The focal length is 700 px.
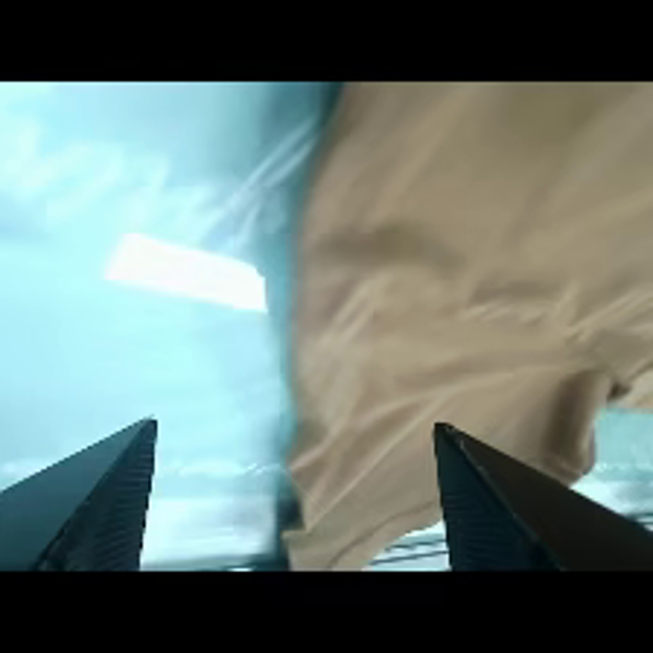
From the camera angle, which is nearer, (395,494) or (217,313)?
(217,313)

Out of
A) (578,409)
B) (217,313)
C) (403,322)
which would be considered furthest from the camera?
(578,409)

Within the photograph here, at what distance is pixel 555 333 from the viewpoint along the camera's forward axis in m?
0.319

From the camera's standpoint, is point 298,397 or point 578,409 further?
point 578,409

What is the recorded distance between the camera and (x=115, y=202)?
0.175m

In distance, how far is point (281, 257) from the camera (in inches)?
8.32

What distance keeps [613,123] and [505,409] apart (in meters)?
0.159

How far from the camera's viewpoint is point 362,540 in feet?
1.286

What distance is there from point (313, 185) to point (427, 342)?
0.340ft

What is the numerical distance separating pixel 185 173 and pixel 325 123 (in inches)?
1.54

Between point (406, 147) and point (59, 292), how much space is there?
0.105 m

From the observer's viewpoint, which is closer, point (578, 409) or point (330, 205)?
point (330, 205)

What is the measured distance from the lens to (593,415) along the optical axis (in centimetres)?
38.3

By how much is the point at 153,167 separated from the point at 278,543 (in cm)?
23.3

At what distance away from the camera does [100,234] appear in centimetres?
17.9

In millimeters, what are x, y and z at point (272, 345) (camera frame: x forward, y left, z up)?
(239, 11, -3)

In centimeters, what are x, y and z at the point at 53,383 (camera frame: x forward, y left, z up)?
(20.8, 7.4, -1.4)

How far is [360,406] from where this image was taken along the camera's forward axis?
288 mm

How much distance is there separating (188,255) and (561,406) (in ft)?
0.836

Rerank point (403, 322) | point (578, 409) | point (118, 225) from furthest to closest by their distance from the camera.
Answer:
point (578, 409) > point (403, 322) > point (118, 225)

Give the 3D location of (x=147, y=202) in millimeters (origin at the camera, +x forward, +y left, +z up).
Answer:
(178, 40, 35)

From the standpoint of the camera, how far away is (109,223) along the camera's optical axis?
178 mm

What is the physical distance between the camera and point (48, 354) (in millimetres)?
199
